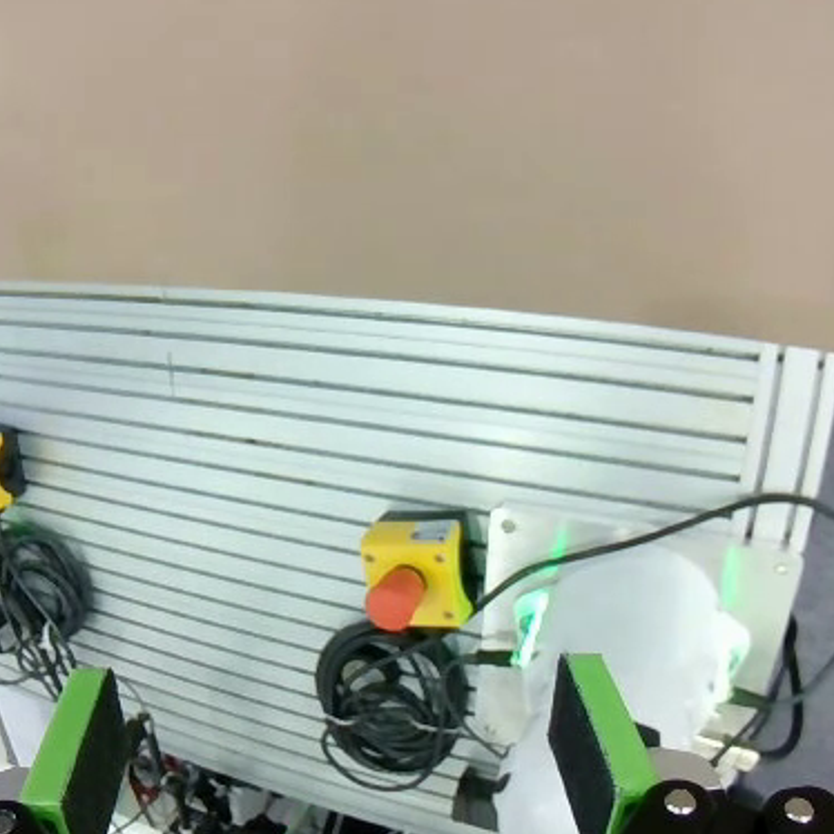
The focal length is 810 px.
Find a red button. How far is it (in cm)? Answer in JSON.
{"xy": [393, 600], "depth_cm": 57.0}
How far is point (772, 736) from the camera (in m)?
1.392
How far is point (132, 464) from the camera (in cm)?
76.7
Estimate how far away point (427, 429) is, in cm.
61.7
